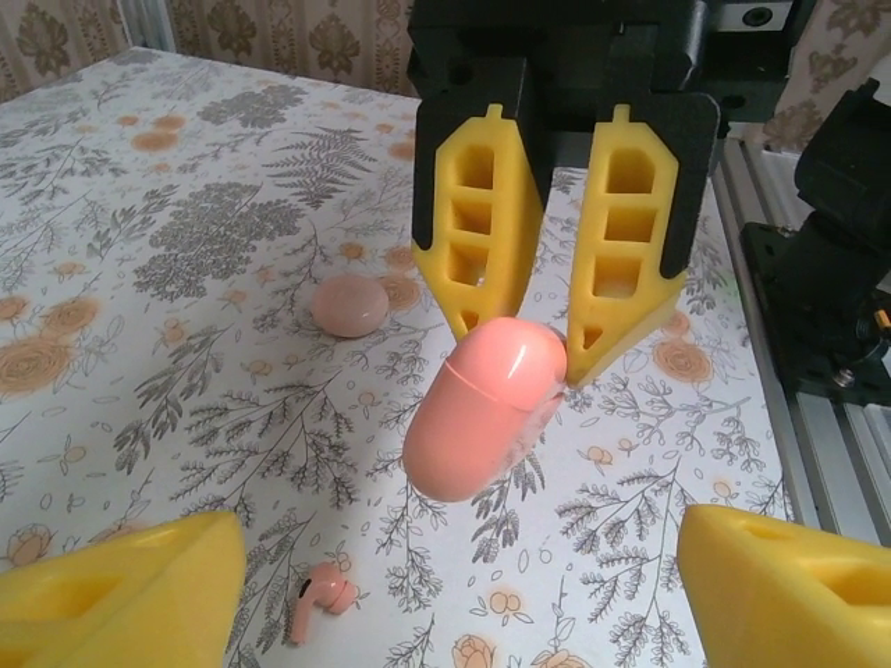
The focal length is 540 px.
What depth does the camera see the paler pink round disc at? Maybe 34.2 cm.
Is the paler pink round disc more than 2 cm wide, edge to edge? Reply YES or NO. YES
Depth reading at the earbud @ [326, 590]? Close to 22.4 cm.
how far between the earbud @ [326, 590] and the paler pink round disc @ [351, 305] My estimate is 17.2 cm.
